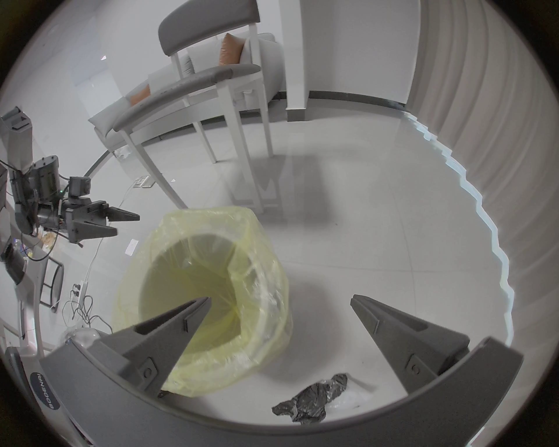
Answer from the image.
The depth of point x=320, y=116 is 103.6 cm.
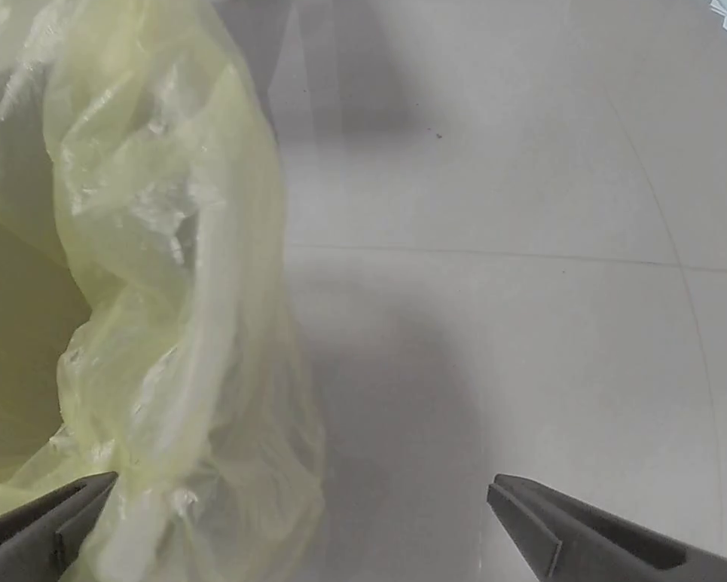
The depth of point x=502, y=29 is 53.6 cm.
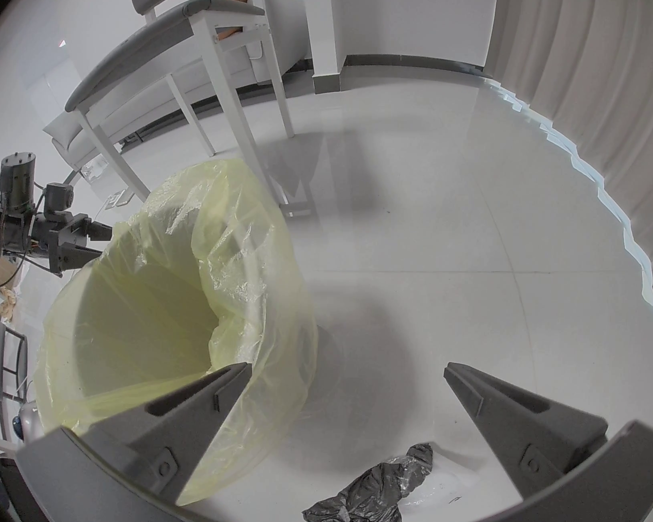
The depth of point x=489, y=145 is 54.7 cm.
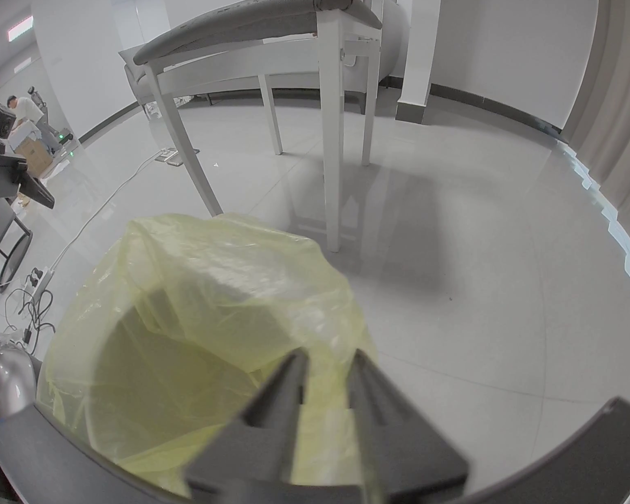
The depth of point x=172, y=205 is 64.0 cm.
